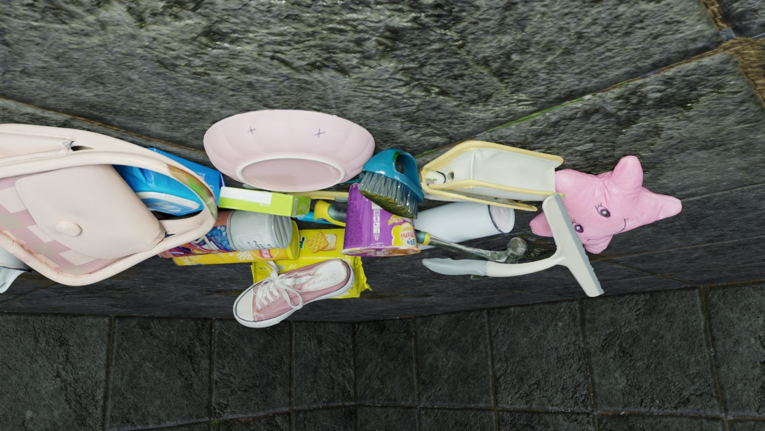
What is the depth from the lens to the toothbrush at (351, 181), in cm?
73.5
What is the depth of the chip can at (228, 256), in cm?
96.4
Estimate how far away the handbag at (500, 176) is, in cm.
73.3
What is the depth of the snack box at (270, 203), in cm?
70.0
